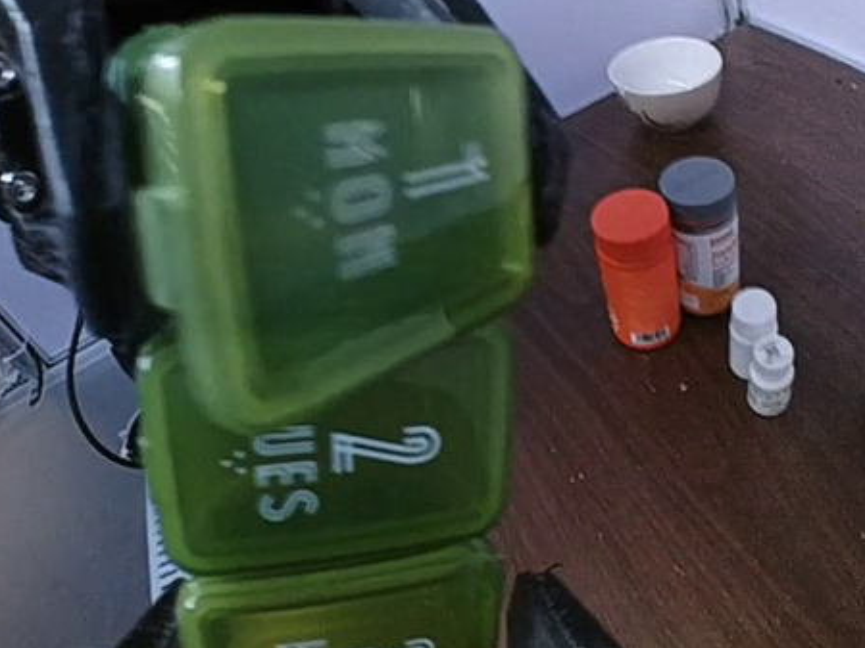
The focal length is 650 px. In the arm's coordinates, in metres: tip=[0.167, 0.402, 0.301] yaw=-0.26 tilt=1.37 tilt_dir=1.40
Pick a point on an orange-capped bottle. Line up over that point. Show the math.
Orange-capped bottle: at (631, 224)
Where the gripper would land: (368, 611)
Gap right in the picture ≈ 0.110 m
Gap up in the picture ≈ 0.280 m
Picture right, in the arm's axes = (cos(yaw), sin(yaw)) = (cos(-0.26), sin(-0.26)) = (0.966, -0.257)
Picture up, in the arm's axes = (-sin(yaw), cos(yaw)) = (0.257, 0.966)
Move = gap right * picture right + gap up * picture up = 0.110 * (0.966, -0.257) + 0.280 * (0.257, 0.966) = (0.178, 0.242) m
Goal = tip + move = (0.167, 0.402) + (0.178, 0.242) = (0.345, 0.644) m
Length of the move = sqrt(0.178^2 + 0.242^2) = 0.300 m
Already lined up (within 0.02 m)? 0.300 >= 0.02, so no
